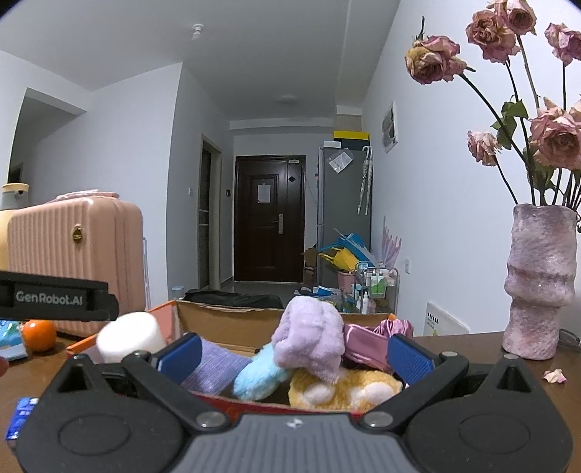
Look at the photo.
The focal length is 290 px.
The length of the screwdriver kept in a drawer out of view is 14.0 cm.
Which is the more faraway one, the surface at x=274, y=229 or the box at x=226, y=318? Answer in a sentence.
The farther one is the surface at x=274, y=229.

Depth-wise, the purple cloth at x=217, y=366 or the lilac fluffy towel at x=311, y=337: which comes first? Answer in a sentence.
That would be the lilac fluffy towel.

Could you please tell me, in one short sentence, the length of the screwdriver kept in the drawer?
The screwdriver is 14.0 cm long.

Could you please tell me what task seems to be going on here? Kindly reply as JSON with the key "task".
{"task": "handling soft items in an open box on a table"}

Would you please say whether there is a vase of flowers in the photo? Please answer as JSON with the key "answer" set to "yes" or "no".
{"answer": "yes"}

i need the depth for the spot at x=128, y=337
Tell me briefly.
Looks like 19.2 cm.

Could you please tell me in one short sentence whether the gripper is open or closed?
The gripper is open.

